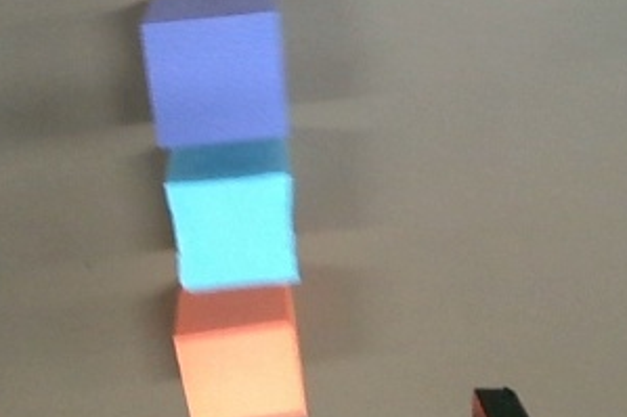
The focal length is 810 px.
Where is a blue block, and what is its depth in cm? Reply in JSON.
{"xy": [214, 40], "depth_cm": 36.1}
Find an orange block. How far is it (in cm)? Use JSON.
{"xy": [238, 355], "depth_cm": 42.9}
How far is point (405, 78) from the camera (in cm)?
43.9
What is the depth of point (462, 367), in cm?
51.3
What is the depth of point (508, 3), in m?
0.426
